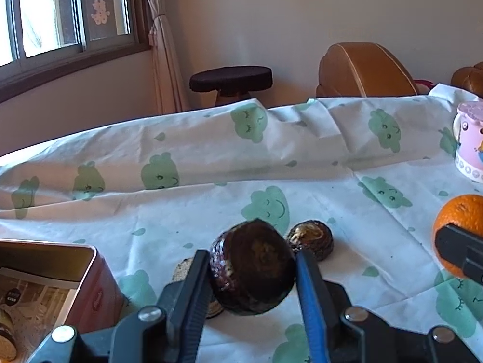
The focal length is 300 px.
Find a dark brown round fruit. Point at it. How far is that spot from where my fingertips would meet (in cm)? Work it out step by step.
Where the fingertips would meet: pixel (253, 260), depth ≈ 13.1 cm
Dark brown round fruit: pixel (252, 262), depth ≈ 10.8 cm
Forward = object depth - fingertip depth = 10.8 - 13.1 = -2.3 cm
Right of the fingertips ≈ 0.0 cm
Down from the fingertips ≈ -0.5 cm
Straight-line distance = sqrt(forward^2 + right^2 + down^2) = sqrt((-2.3)^2 + 0.0^2 + (-0.5)^2) = 2.4 cm
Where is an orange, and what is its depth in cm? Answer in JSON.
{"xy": [472, 212], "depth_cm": 11.5}
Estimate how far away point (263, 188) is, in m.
0.30
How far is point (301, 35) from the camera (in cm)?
214.5
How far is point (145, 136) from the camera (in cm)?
33.6
